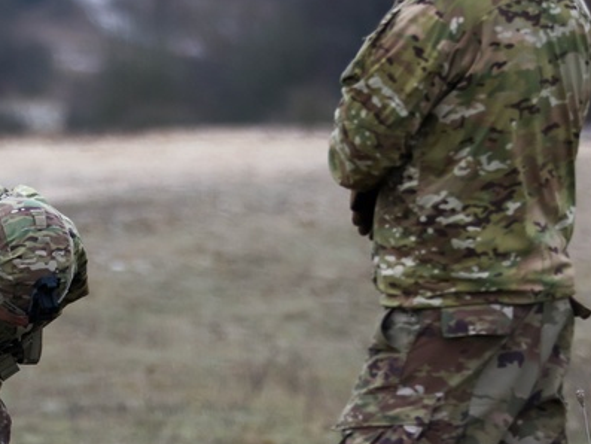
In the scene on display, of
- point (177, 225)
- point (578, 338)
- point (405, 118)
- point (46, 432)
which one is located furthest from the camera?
point (177, 225)

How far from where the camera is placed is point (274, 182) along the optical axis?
4634 cm

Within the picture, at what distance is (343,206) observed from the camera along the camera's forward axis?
43966mm

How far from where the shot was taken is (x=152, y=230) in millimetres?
40282

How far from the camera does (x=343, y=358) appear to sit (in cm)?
3121

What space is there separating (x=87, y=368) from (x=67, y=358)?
0.67 meters

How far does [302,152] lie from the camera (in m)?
52.9

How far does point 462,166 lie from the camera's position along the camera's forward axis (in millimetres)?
8095

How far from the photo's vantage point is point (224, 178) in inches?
1855

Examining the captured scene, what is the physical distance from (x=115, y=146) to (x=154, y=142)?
4.77ft

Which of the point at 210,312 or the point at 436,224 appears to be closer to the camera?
the point at 436,224

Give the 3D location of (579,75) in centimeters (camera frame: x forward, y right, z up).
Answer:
(836, 71, 37)

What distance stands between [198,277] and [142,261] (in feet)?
3.28

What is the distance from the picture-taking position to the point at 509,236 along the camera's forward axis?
26.4ft

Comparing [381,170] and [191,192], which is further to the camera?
[191,192]

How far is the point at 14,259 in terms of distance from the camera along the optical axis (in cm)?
894

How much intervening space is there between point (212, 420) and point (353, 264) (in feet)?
43.9

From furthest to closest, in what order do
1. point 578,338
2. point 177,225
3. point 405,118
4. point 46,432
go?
point 177,225 > point 578,338 > point 46,432 > point 405,118

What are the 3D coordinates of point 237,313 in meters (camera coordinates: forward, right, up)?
(34.62, -0.61, -0.96)

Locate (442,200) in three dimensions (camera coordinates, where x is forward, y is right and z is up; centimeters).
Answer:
(810, 36, 5)

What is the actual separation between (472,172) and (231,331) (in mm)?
25244

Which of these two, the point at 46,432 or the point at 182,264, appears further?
the point at 182,264

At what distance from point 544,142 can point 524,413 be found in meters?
0.69
